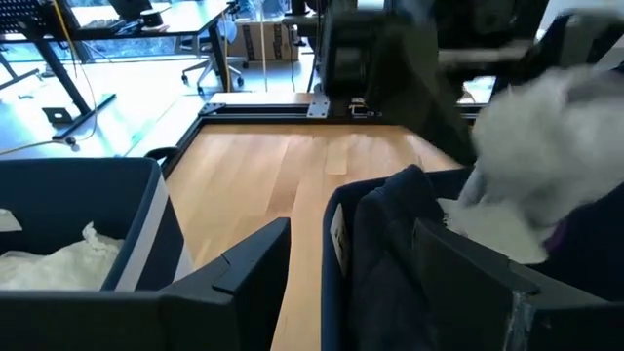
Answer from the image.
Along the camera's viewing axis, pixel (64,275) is 26 cm out.
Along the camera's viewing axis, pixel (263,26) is 322 cm out.
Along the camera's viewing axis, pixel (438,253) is 8 cm out.
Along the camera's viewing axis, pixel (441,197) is 26 cm out.
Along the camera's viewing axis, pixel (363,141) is 75 cm out.
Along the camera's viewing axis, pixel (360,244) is 23 cm out.
